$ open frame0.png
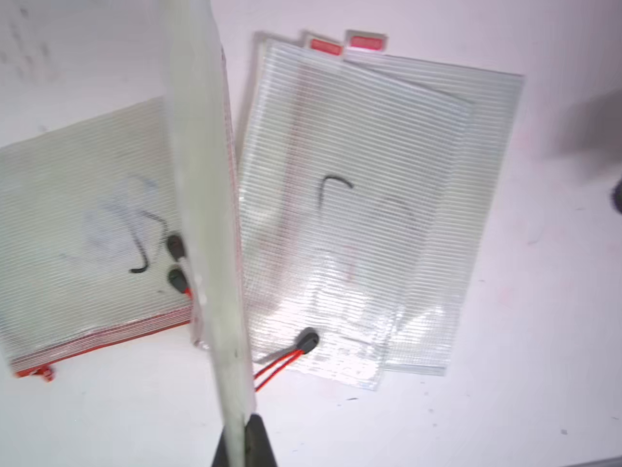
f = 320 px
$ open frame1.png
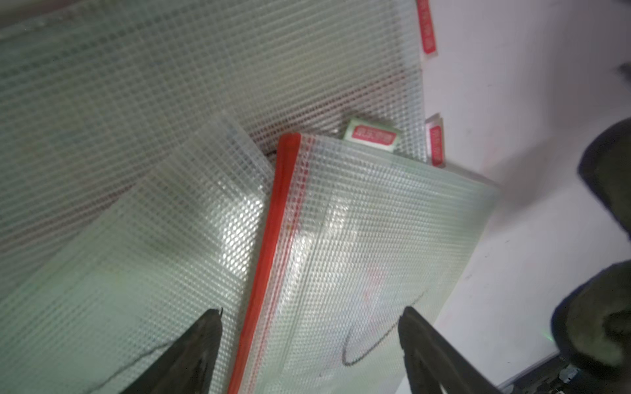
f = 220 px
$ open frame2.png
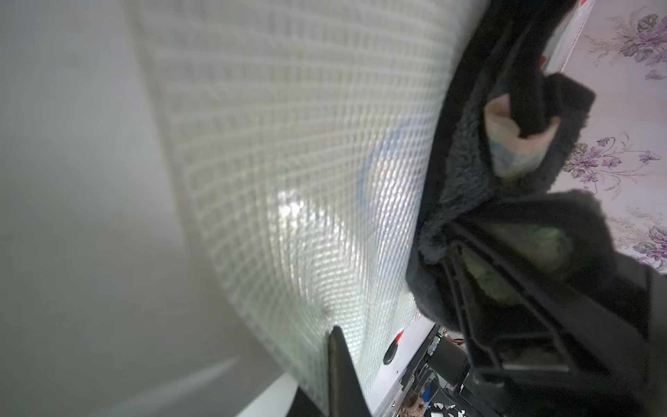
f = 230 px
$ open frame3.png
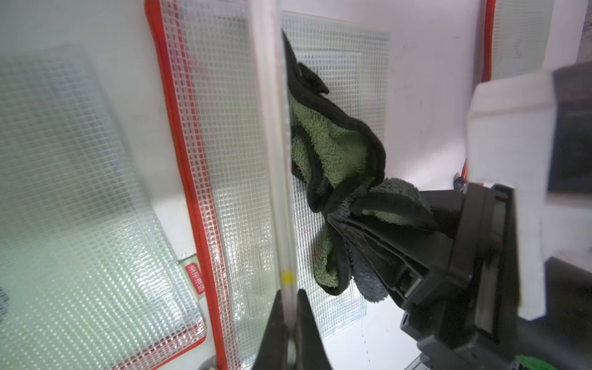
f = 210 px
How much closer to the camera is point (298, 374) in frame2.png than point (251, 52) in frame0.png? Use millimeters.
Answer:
177
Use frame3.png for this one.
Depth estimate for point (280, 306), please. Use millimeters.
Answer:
81
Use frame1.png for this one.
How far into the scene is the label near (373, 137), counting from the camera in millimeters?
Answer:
119
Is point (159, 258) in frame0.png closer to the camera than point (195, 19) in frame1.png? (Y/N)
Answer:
N
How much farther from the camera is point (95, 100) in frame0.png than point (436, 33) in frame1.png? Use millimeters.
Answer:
122
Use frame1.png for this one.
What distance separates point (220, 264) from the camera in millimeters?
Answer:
130
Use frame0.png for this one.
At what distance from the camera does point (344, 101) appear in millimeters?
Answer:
267
